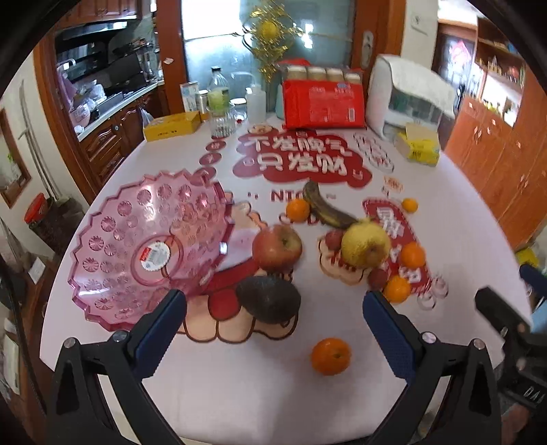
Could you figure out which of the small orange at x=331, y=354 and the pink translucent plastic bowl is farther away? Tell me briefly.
Probably the pink translucent plastic bowl.
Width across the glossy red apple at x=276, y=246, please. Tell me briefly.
Looks like 6.4 centimeters.
